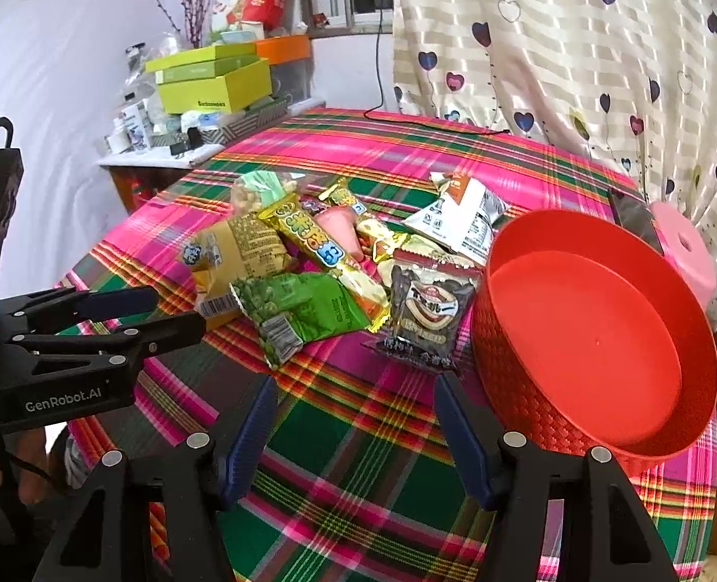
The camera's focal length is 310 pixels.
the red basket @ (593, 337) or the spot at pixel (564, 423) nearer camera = the spot at pixel (564, 423)
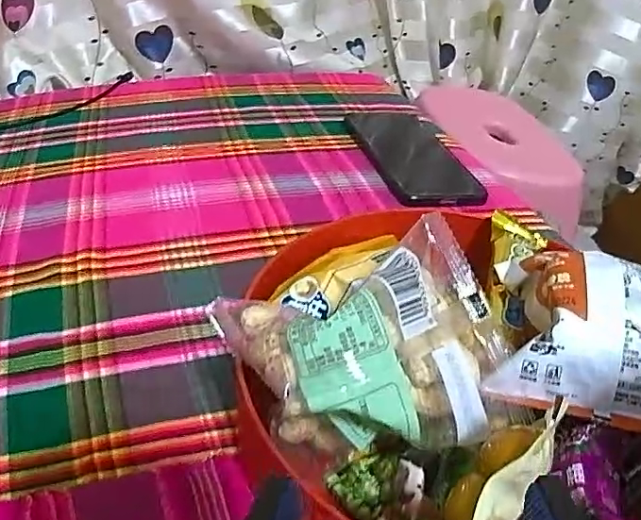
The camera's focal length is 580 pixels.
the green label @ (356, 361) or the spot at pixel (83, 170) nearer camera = the green label @ (356, 361)
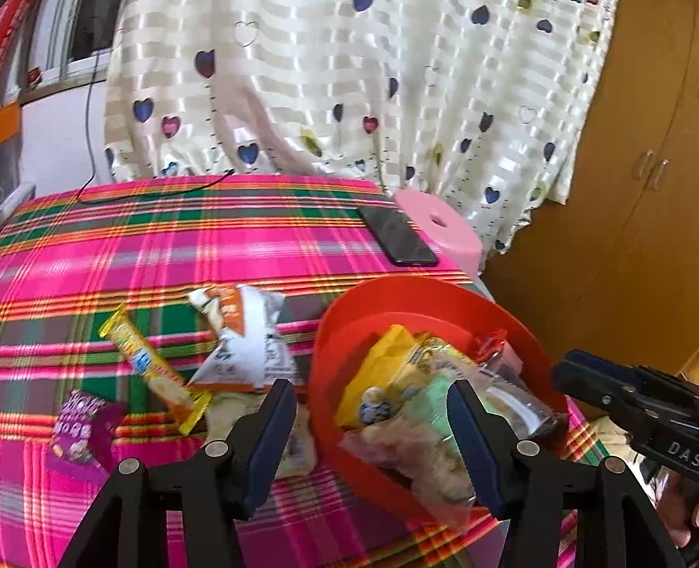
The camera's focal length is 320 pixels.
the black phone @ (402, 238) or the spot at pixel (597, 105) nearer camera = the black phone @ (402, 238)
